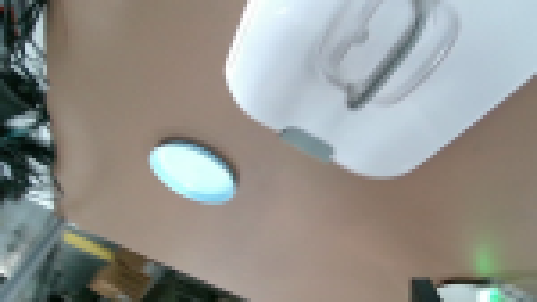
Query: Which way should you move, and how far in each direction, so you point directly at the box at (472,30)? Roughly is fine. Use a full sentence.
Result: The in-plane displacement between the gripper axis and the box at (472,30) amounts to 13 centimetres to the right and 13 centimetres up.
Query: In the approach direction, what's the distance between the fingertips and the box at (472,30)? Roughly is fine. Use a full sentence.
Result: Moving straight along its axis, the tool tip reaches the level of the box at (472,30) after 16 centimetres.
